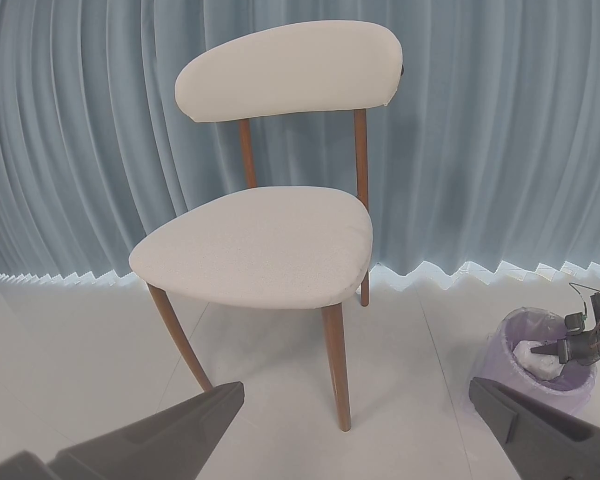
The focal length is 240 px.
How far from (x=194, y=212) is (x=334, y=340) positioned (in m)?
0.367

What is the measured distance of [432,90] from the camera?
56.0 cm

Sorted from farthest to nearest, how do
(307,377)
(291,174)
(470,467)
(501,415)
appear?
(291,174)
(307,377)
(470,467)
(501,415)

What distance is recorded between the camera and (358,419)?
1.533 feet

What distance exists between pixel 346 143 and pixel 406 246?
1.316 ft

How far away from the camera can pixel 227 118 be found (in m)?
0.535

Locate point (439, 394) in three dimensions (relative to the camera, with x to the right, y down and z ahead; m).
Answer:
(0.343, 0.394, 0.470)

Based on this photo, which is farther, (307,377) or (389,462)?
(307,377)

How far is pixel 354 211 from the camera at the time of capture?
0.416m

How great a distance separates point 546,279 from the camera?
28.60 inches

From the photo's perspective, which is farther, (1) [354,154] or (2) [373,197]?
(2) [373,197]

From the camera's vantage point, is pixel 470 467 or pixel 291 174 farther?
pixel 291 174

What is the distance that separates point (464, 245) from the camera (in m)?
0.748

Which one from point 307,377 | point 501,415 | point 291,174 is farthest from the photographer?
point 291,174

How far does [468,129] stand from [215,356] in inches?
40.98

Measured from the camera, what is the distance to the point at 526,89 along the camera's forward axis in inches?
19.18

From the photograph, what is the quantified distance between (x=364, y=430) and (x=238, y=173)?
0.772 m

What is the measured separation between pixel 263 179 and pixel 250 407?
64.5 centimetres

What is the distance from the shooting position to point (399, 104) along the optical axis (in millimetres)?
612

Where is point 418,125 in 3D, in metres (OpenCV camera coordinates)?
(0.316, -0.329, 0.592)

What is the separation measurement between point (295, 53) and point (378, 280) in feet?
2.564

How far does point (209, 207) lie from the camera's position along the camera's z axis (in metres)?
0.505

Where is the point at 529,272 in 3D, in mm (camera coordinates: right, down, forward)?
(1035, 129, 785)
